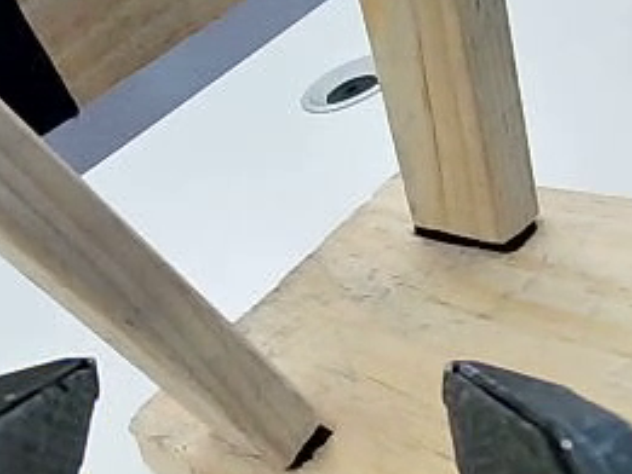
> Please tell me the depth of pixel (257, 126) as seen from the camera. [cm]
43.2
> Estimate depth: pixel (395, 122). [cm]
22.3
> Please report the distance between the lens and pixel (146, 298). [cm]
14.7
